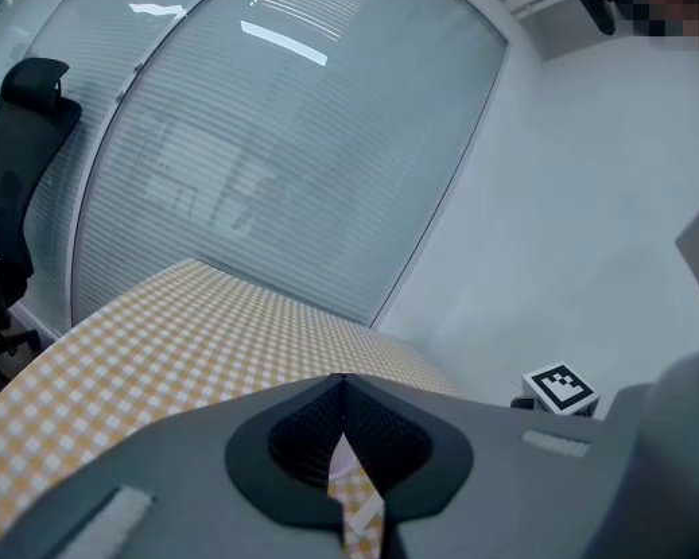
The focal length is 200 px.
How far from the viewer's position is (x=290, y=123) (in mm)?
463

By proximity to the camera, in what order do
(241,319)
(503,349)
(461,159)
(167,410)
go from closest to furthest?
(167,410)
(241,319)
(503,349)
(461,159)

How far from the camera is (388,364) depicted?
0.48 m

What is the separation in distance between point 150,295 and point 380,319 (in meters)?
0.64

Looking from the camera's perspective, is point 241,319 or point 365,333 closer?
point 241,319

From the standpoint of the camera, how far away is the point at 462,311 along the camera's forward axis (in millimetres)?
687

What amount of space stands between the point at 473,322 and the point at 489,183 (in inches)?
20.18

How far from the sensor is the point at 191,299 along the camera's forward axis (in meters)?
0.29

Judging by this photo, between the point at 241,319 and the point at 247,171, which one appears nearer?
the point at 241,319

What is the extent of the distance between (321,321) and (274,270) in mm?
203

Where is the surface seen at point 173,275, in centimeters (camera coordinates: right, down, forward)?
(-34.5, -0.9, 32.0)

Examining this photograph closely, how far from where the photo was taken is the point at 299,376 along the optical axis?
283mm

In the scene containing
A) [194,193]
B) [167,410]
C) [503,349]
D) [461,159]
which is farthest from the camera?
[461,159]

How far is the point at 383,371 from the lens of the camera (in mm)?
436

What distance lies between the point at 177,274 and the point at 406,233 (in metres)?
0.64

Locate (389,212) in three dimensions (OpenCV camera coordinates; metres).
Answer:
(0.128, -0.212, 0.618)

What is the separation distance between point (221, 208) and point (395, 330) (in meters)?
0.69

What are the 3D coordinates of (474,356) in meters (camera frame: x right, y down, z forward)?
(0.420, 0.255, 0.599)

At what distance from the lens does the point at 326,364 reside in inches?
13.82

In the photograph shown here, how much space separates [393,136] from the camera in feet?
1.81

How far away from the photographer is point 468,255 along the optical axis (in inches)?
28.10

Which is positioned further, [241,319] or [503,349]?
[503,349]

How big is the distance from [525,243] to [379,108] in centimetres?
61.7
